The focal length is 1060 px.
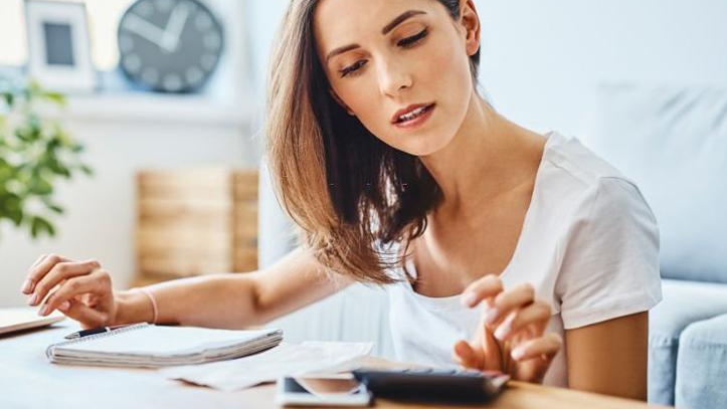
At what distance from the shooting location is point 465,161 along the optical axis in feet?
4.30

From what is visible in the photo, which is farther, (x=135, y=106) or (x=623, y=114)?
(x=135, y=106)

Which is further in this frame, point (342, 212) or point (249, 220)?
point (249, 220)

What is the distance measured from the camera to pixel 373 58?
1.16m

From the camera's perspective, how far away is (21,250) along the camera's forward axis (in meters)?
3.28

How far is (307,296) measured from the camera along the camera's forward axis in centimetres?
148

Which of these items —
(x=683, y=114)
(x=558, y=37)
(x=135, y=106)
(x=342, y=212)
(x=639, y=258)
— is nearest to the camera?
(x=639, y=258)

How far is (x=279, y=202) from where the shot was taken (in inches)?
53.7

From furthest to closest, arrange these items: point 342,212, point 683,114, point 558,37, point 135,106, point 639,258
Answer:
point 135,106 > point 558,37 > point 683,114 > point 342,212 > point 639,258

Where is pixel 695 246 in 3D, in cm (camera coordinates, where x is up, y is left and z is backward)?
(-9, -68, -221)

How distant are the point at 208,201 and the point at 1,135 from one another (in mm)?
697

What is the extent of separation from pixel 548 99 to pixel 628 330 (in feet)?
6.33

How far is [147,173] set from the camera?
3537 millimetres

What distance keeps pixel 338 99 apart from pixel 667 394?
0.76 meters

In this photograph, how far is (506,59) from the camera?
3.05 meters

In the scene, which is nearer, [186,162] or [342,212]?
[342,212]

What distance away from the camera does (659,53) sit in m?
2.68

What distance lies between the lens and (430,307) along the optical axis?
1293 mm

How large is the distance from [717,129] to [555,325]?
50.1 inches

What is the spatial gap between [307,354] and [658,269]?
0.39 meters

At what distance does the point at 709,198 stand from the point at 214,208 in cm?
157

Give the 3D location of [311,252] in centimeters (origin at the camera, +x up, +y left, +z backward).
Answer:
(-6, 7, -140)

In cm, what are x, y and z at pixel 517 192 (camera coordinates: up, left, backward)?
(1, -18, -127)
